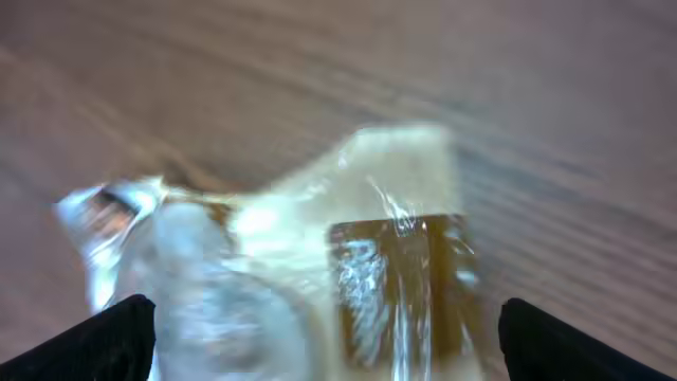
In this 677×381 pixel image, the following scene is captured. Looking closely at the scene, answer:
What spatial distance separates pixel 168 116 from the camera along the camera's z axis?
229 millimetres

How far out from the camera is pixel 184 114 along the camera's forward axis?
0.227 metres

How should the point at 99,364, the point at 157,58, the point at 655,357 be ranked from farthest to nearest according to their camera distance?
the point at 157,58
the point at 655,357
the point at 99,364

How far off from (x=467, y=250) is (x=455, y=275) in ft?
0.053

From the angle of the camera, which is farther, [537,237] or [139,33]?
[139,33]

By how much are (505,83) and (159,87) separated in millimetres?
220

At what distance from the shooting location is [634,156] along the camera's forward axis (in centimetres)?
18.6

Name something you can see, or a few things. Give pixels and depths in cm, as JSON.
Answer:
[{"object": "bag", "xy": [318, 266], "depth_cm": 20.9}]

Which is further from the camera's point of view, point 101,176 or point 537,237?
point 101,176

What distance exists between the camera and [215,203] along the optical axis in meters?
0.221

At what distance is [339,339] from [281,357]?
3.8cm

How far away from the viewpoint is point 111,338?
0.252 ft

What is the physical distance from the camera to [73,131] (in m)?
0.239

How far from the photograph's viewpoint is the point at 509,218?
19.4 centimetres

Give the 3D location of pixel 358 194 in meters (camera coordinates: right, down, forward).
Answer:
(0.014, 0.003, 0.208)

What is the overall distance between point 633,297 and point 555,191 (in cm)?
6.9

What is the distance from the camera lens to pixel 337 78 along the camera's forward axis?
21.2 cm

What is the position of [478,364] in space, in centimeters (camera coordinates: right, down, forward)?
(8.1, 10.0, 19.3)
